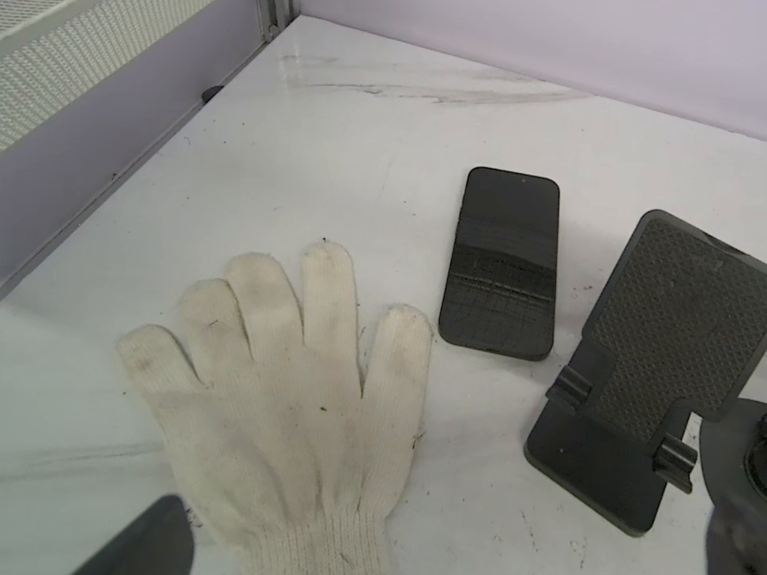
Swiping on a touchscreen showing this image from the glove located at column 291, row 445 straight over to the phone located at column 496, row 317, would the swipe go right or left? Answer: right
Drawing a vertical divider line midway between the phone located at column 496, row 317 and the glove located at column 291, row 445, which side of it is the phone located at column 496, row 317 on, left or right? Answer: right
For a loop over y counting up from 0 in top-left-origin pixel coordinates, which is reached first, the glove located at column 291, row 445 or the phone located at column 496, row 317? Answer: the phone
